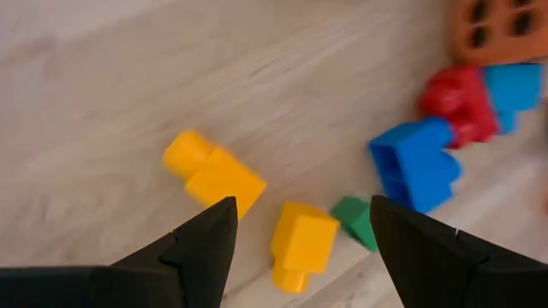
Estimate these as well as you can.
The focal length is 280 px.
The surface at (330, 231) is at a depth of 8.0 in.
The surface at (295, 43) appears at a camera distance of 8.0 in.
Measured from the camera, the surface at (107, 15) is 6.5 in away.
The depth of the surface at (320, 192) is 8.9 in.
From the look of it, the surface at (376, 122) is 9.1 in from the camera.
